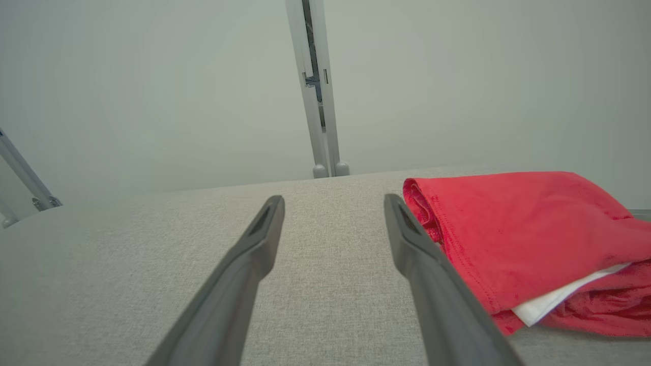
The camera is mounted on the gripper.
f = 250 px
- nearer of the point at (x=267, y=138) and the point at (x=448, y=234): The point at (x=448, y=234).
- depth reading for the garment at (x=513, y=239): 21.2 centimetres.
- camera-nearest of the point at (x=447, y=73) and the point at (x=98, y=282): The point at (x=98, y=282).
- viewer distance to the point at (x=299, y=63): 62.9 centimetres.
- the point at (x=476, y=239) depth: 22.3 centimetres.
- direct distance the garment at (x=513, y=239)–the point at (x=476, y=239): 2.8 centimetres.
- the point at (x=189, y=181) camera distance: 81.9 centimetres.
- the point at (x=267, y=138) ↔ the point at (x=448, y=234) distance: 60.2 centimetres.
